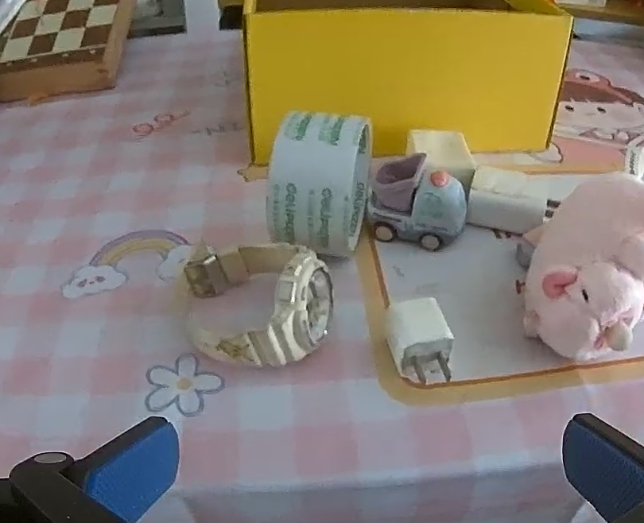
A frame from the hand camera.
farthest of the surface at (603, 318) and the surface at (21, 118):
surface at (21, 118)
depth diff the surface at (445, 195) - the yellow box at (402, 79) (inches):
-2.4
